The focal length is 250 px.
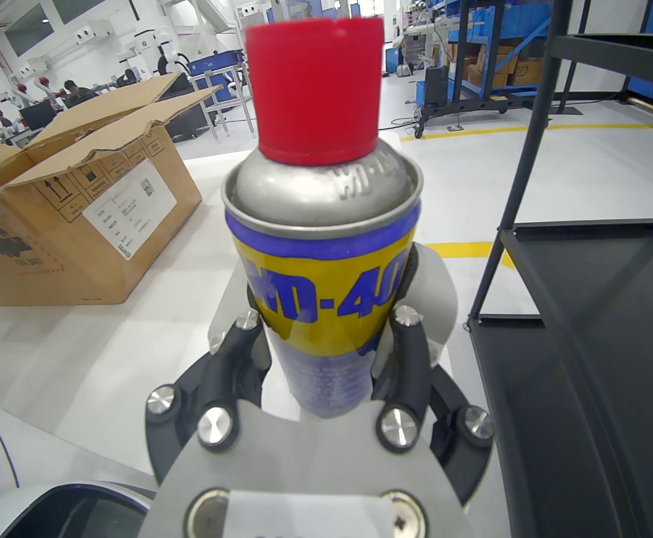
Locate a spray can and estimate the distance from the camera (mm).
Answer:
(321,228), 60 mm

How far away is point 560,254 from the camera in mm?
462

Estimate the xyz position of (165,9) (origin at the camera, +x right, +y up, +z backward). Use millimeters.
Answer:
(-2973, 4846, -4140)

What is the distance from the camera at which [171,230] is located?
36.3 centimetres

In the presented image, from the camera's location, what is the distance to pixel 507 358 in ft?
2.222

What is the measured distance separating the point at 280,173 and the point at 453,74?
3.220 m

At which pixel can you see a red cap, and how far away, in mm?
(316,82), 51 mm

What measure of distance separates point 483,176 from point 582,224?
119.1 centimetres

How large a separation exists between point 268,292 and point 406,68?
5.519 meters

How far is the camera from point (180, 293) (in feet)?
0.920

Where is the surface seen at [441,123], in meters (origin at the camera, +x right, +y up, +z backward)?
(1.182, 1.359, -2.290)

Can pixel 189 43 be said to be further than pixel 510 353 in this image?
Yes

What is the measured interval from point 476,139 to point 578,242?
1.840 metres

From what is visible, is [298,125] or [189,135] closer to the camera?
[298,125]

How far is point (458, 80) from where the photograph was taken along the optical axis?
6.637 feet

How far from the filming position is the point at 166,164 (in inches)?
14.07

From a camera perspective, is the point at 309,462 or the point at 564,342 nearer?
the point at 309,462

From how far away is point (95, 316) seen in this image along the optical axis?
0.915 feet

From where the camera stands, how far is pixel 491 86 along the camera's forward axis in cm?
203.8
